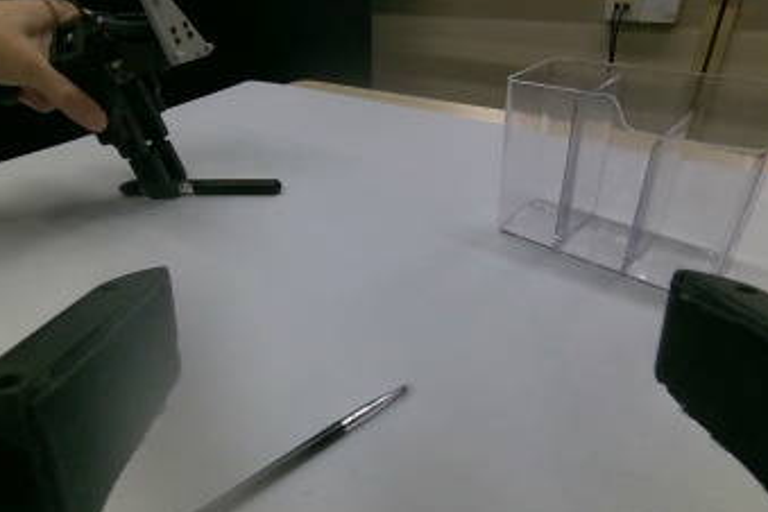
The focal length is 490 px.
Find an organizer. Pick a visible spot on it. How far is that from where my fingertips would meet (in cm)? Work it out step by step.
Where the fingertips would meet: at (409, 287), depth ≈ 11.2 cm
Organizer: at (637, 152), depth ≈ 24.2 cm
Ahead = object depth − fingertip depth = 24.2 − 11.2 = 13.0 cm
Right of the fingertips ≈ 12.4 cm
Down from the fingertips ≈ -5.7 cm
Distance = √(ahead² + right² + down²) = √(13.0² + 12.4² + (-5.7)²) = 18.8 cm
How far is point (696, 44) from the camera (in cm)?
124.5
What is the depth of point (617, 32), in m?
1.33
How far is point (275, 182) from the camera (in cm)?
39.9
